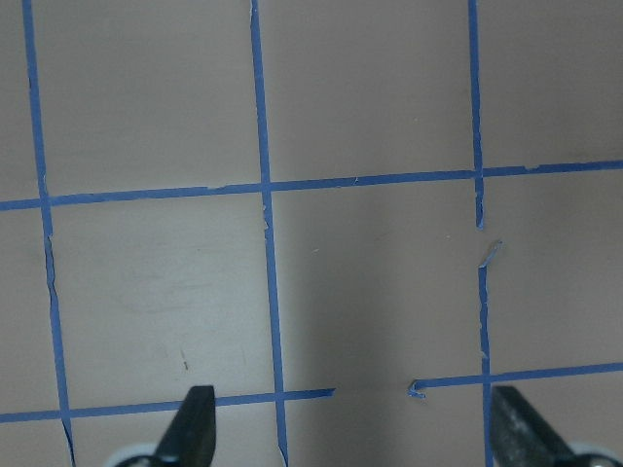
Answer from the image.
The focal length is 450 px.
Report the depth value at the point at column 147, row 406. I need it in m. I'd estimate 0.509 m.
I'd like the distance from the camera to the point at column 295, row 221. I need it in m. The point at column 295, row 221 sits about 0.506 m away.
What's the distance between the point at column 479, row 130 and the point at column 186, row 28 in m? About 0.343 m apart.
how far away is the point at column 10, row 92 from the camera in this shot
I need it in m. Somewhere near 0.482 m.
